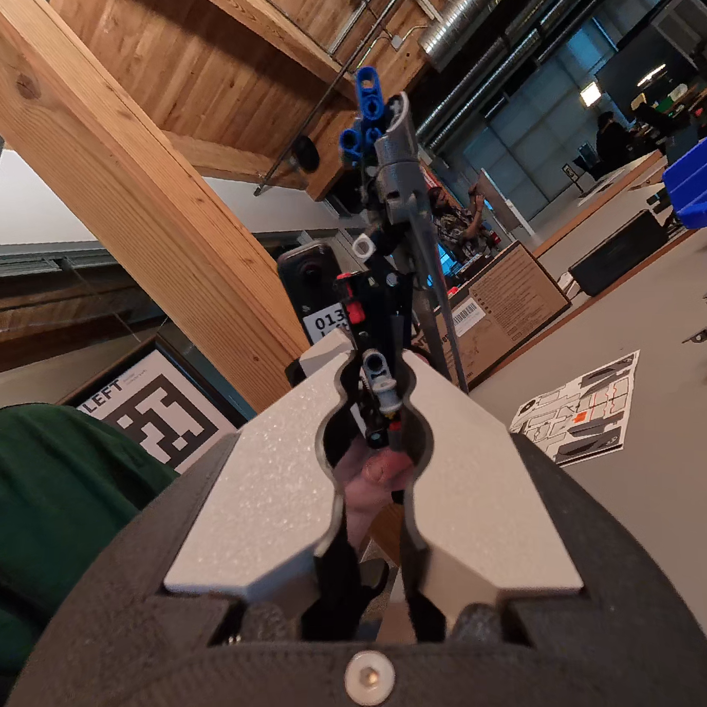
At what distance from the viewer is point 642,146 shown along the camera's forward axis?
15.330 feet

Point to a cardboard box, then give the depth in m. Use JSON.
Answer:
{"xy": [506, 310], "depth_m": 0.713}

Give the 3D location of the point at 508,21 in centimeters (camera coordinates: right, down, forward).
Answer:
(179.6, -376.9, 505.8)

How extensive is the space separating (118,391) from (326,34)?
15.175 ft

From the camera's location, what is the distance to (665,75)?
15.916ft

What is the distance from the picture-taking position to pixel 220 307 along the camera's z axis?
0.778m

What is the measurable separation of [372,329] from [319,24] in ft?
16.185

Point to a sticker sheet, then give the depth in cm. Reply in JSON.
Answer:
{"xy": [581, 411], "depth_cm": 38.5}

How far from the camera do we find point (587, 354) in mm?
490

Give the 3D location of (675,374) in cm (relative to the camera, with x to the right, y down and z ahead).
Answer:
(26.3, 1.8, 32.4)

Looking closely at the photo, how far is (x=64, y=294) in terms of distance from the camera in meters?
2.289

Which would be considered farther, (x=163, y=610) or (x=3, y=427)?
(x=3, y=427)

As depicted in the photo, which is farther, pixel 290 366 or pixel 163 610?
pixel 290 366

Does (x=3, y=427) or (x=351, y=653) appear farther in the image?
(x=3, y=427)

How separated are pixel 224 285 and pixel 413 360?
69.4 centimetres

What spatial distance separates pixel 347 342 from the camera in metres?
0.188

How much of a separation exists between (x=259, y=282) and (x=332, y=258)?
0.509 meters

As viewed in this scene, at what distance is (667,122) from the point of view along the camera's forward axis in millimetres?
3532

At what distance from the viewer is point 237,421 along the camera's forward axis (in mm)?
805

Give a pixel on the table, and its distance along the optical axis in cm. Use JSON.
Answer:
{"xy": [682, 513], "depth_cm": 21.0}
